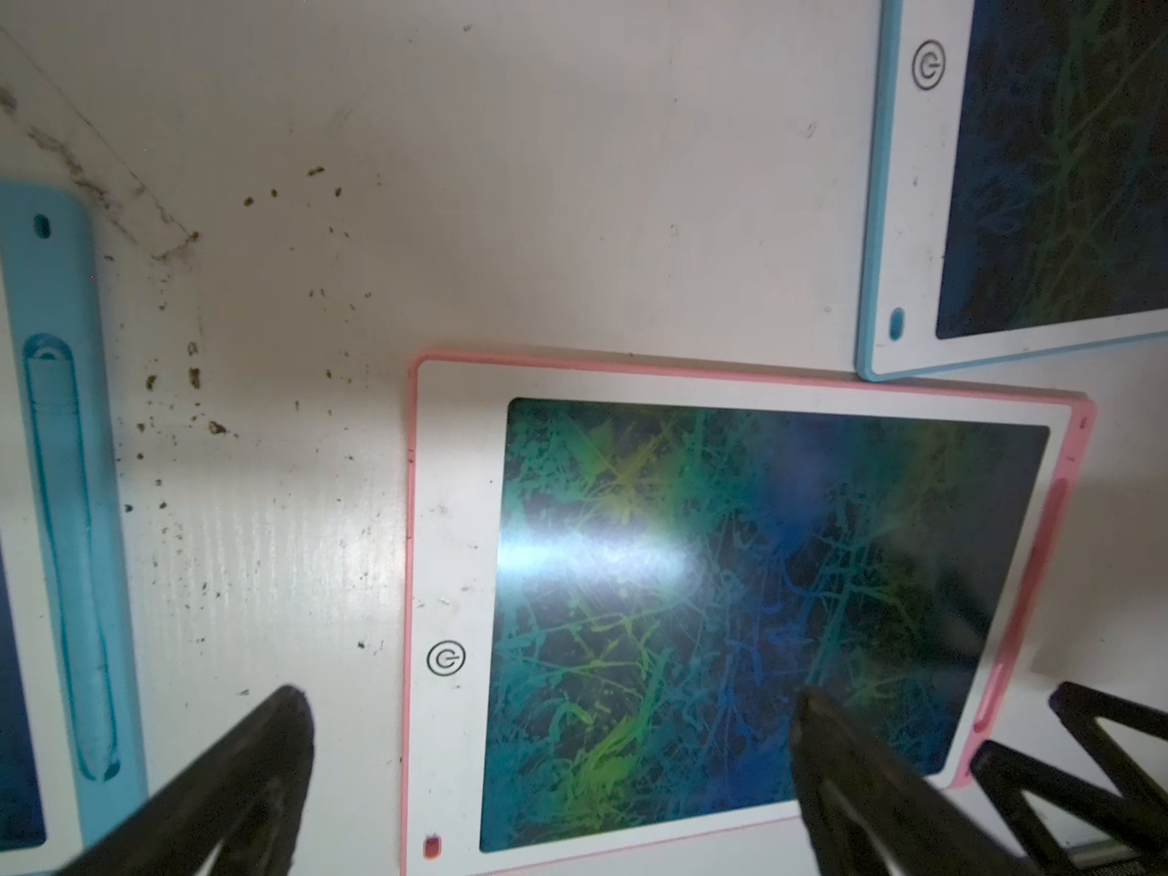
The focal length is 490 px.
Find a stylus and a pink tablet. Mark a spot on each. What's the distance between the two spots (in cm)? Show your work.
Stylus: pixel (44, 351), depth: about 12.1 cm
Pink tablet: pixel (687, 542), depth: about 18.2 cm
Difference across the image: about 18.5 cm
Depth difference = 18.2 - 12.1 = 6.1 cm
Distance = sqrt(difference across the image^2 + depth difference^2) = sqrt(18.5^2 + 6.1^2) = 19.5 cm
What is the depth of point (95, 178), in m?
0.12
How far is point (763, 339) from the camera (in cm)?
17.3
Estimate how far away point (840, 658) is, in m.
0.21
